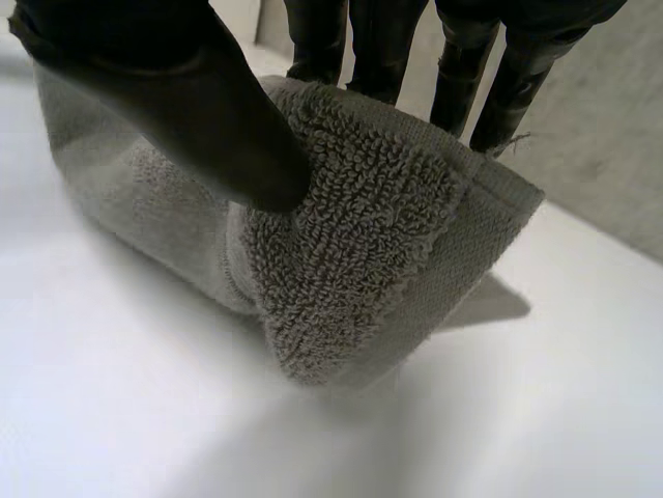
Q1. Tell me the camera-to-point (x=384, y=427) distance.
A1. about 24 cm

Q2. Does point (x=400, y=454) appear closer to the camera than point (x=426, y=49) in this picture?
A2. yes

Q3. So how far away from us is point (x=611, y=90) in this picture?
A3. about 55 cm

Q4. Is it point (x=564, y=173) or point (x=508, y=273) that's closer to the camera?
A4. point (x=508, y=273)

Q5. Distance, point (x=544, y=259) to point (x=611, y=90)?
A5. about 28 cm

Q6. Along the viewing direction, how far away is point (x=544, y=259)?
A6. about 46 cm

